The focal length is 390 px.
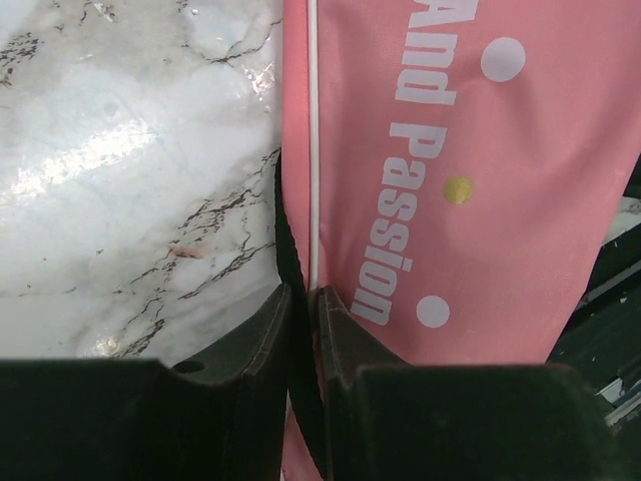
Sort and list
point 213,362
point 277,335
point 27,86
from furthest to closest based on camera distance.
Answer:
point 27,86, point 277,335, point 213,362

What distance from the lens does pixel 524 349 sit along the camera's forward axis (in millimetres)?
132

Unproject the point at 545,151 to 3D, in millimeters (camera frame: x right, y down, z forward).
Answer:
(73, -31, 128)

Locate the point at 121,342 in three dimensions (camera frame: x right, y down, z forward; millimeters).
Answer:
(-74, 36, 144)

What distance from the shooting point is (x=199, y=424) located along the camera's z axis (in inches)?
1.94

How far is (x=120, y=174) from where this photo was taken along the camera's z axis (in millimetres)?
135

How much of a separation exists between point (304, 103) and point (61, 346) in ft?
0.40

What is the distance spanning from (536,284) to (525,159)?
4.1 centimetres

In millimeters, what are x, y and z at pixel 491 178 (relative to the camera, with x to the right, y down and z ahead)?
(55, -22, 127)

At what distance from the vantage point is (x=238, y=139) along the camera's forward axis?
0.14 metres

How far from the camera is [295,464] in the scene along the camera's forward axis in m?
0.16

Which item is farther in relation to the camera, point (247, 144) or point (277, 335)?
point (247, 144)

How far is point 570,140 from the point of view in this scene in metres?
0.13

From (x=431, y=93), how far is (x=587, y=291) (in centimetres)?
15.9

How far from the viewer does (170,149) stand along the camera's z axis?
0.452ft

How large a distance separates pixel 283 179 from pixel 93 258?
2.84 inches

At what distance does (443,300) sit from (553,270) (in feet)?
0.12

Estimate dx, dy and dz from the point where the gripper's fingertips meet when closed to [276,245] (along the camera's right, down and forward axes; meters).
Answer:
(-0.011, -0.019, 0.003)

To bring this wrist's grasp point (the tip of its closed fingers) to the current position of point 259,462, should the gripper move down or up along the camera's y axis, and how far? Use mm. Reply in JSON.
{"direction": "down", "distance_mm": 24}

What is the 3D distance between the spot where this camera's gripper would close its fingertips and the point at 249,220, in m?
0.04

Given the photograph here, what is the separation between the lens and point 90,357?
0.464 ft

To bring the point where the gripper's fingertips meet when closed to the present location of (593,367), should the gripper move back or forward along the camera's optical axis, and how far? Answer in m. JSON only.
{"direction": "forward", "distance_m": 0.070}

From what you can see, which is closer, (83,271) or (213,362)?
(213,362)

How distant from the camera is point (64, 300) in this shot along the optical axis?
0.14 meters

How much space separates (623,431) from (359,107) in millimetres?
247

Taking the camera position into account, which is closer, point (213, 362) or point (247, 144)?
point (213, 362)

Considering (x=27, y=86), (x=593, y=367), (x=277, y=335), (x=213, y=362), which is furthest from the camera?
(x=593, y=367)
